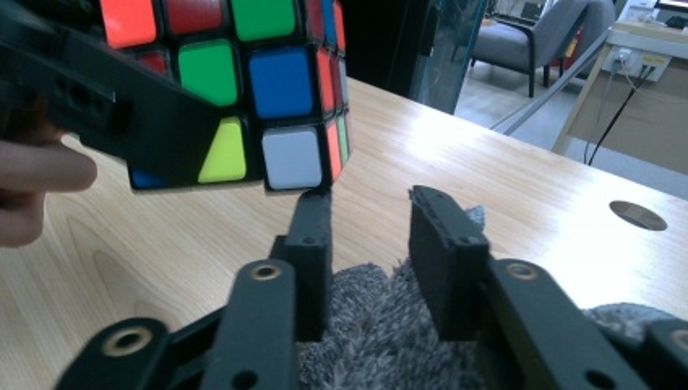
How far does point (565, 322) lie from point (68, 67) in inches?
4.31

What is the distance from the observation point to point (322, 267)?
0.084 meters

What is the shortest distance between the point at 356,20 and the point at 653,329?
5.083ft

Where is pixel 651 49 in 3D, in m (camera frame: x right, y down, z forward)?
(1.020, -0.480, 1.160)

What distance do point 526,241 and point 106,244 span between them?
0.330 m

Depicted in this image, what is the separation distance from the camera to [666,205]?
0.383 metres

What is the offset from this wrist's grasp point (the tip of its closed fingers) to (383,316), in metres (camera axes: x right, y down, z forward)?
(0.006, 0.038, 0.018)

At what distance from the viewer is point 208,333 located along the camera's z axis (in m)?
0.075

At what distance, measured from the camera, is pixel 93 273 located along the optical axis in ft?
0.738

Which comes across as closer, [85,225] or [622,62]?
[85,225]

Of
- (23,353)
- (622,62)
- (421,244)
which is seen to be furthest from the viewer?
(622,62)

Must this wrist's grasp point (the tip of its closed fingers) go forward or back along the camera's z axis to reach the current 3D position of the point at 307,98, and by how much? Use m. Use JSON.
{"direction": "back", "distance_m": 0.036}

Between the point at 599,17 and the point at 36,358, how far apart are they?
382.2 centimetres

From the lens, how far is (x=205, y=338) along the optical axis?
74 millimetres

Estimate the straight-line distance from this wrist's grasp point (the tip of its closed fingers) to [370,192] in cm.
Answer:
22.5

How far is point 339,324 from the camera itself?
0.172 meters

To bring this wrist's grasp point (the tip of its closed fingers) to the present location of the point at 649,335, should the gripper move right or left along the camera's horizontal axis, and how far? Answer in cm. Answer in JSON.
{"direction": "right", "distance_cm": 4.8}

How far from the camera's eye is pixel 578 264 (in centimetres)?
28.5

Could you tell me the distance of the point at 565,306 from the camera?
0.070 m

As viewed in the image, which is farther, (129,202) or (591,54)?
(591,54)

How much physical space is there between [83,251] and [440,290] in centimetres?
25.1

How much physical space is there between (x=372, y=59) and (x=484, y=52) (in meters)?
1.989

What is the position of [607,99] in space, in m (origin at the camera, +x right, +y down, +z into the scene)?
(0.974, -0.348, 1.287)

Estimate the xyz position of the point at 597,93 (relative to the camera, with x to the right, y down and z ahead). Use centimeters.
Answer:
(94.9, -37.6, 130.1)

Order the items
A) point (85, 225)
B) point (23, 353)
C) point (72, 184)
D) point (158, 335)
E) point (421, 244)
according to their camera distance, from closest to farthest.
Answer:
point (158, 335) < point (421, 244) < point (72, 184) < point (23, 353) < point (85, 225)

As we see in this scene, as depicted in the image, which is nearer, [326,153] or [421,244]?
[326,153]

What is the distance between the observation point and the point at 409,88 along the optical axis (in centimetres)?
153.2
